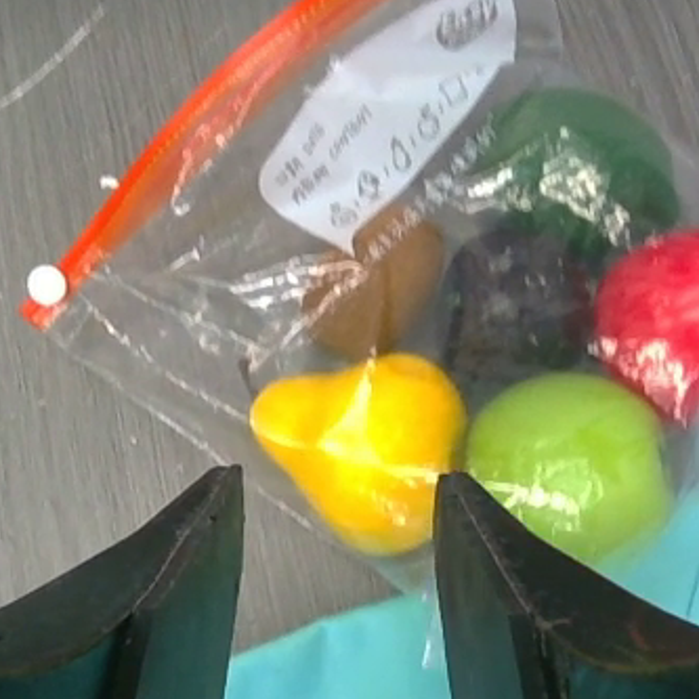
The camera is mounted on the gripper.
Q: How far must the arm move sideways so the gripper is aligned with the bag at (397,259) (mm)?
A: right: 21 mm
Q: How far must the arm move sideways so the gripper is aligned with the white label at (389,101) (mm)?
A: right: 19 mm
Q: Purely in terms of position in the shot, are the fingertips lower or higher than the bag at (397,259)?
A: lower
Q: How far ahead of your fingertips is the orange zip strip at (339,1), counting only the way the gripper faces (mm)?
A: around 221 mm
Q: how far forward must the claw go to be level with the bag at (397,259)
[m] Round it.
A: around 0.16 m
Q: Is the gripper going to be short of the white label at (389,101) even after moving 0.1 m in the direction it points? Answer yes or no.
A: yes
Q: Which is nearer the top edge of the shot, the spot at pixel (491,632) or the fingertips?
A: the fingertips
